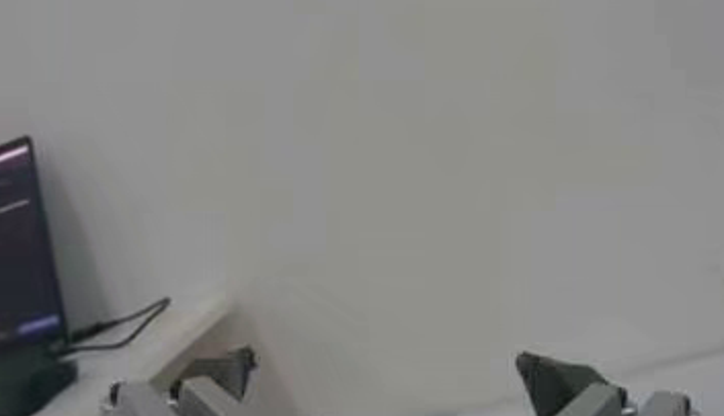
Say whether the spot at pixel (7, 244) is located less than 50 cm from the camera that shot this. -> No
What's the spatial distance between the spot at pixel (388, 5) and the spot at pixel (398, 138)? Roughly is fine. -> 14 cm
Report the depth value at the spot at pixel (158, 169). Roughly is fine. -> 81 cm
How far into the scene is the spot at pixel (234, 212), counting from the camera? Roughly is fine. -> 80 cm
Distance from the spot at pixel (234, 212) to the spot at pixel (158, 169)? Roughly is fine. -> 11 cm
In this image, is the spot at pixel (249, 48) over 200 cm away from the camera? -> No
